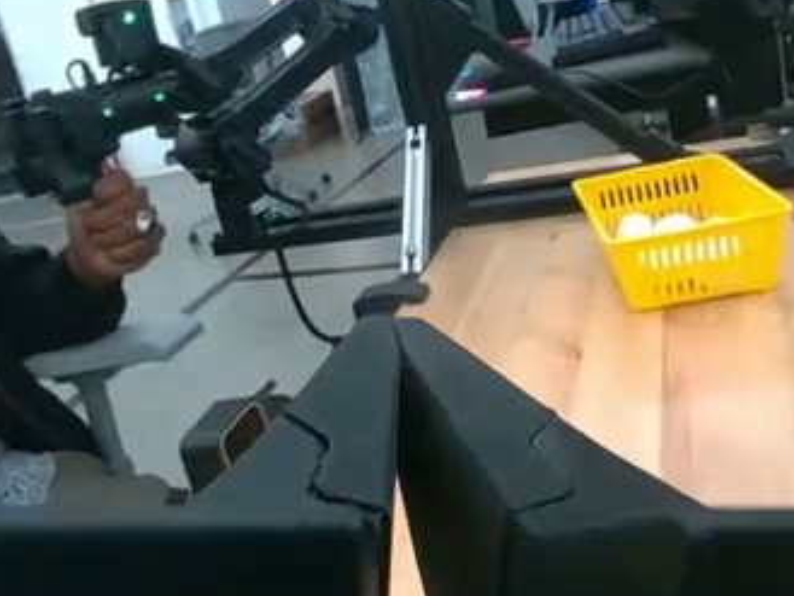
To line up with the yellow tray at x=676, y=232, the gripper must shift right.
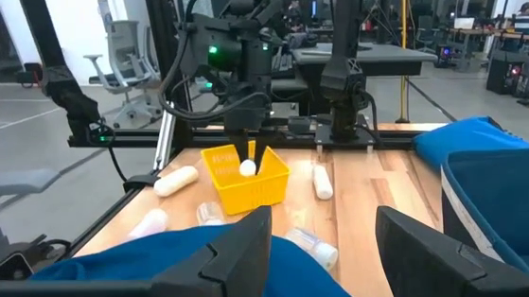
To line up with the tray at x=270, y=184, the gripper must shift left.
